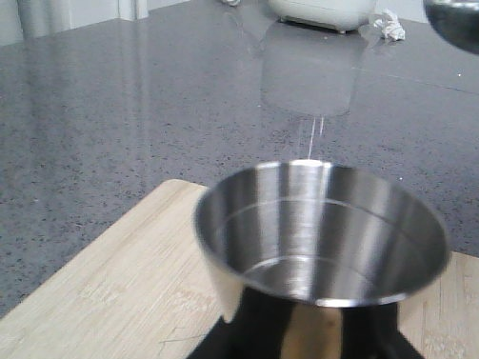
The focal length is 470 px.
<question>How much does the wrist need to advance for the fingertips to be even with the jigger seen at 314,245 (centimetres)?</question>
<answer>0.8 centimetres.</answer>
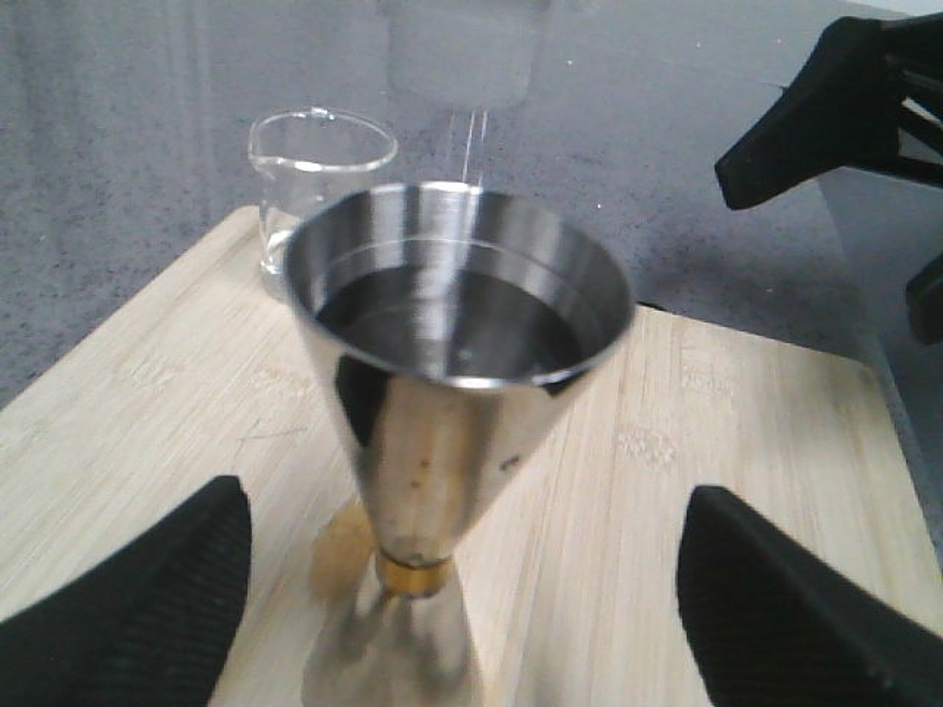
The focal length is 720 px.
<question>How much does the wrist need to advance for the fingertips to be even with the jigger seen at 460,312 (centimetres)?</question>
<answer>1.6 centimetres.</answer>
